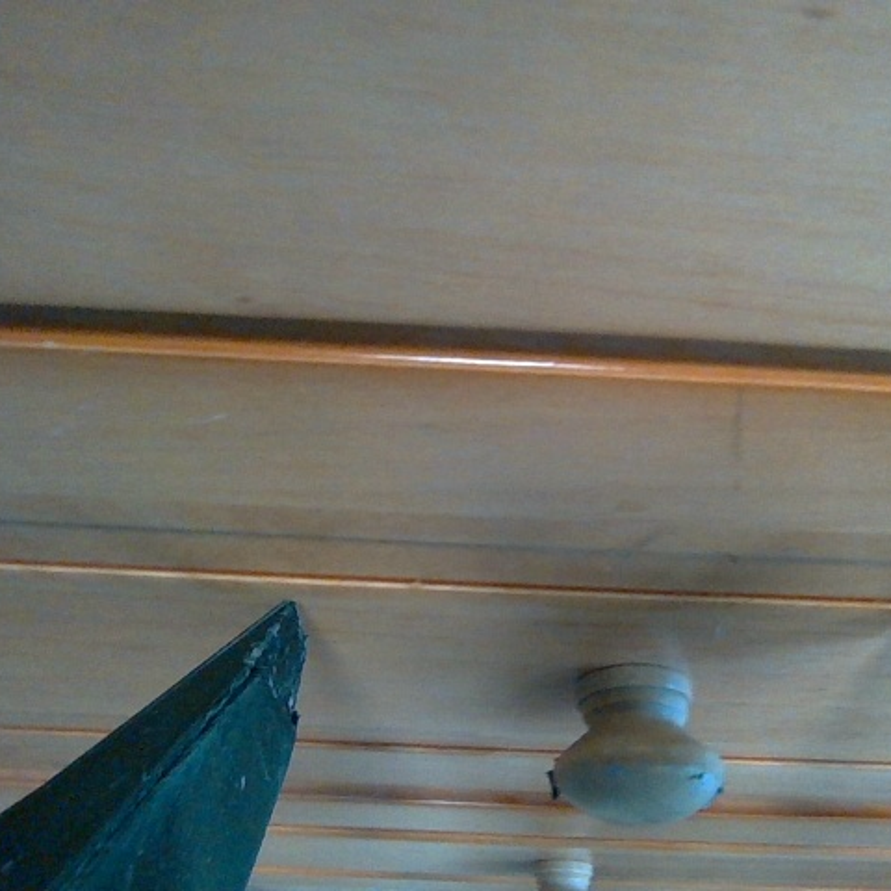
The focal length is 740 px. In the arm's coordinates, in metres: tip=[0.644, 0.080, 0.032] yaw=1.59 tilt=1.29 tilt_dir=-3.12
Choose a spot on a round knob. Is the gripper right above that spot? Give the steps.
Round knob: pixel (635, 754)
Where the gripper would land: (588, 620)
Offset right in the picture ≈ 0.008 m
Offset up in the picture ≈ -0.011 m
Picture right, in the arm's axes = (cos(yaw), sin(yaw)) = (cos(1.59), sin(1.59)) = (-0.019, 1.000)
Picture up, in the arm's axes = (-sin(yaw), cos(yaw)) = (-1.000, -0.019)
Move = offset right × picture right + offset up × picture up = 0.008 × (-0.019, 1.000) + (-0.011) × (-1.000, -0.019) = (0.011, 0.008) m
New position = tip + move = (0.644, 0.080) + (0.011, 0.008) = (0.655, 0.088) m
Distance to move = √(0.011² + 0.008²) = 0.014 m
Lined up (within 0.02 m)? 0.014 < 0.02, so yes
